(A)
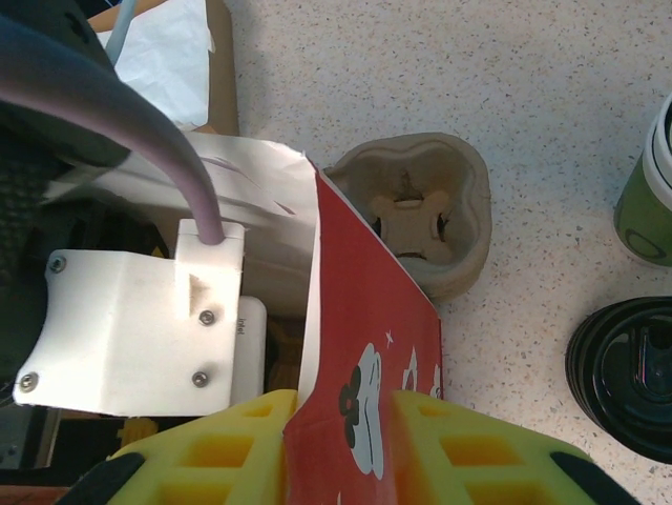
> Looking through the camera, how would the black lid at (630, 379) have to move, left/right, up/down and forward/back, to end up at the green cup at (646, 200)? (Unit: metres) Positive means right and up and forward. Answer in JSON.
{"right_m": 0.001, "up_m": 0.104, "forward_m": -0.010}
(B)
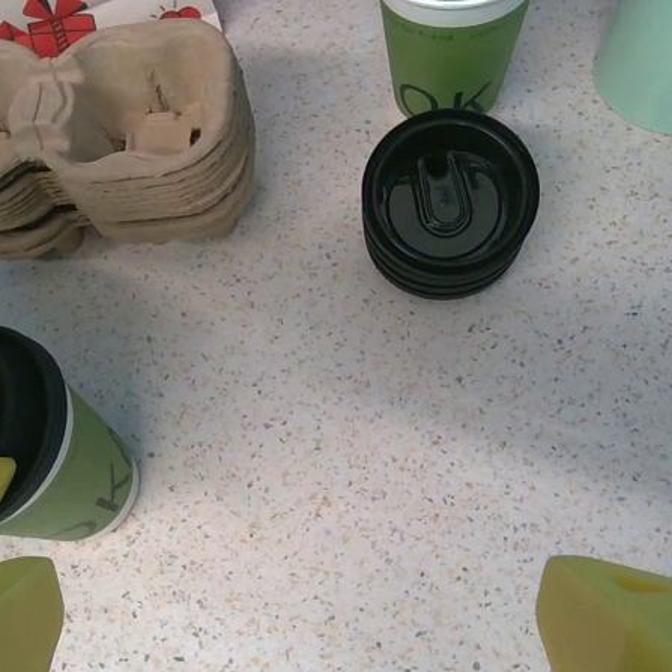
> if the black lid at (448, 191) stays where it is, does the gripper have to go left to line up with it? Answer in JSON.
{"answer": false}
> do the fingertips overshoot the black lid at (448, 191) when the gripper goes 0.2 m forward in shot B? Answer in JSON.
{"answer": false}
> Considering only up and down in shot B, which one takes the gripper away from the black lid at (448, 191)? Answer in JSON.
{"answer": "down"}
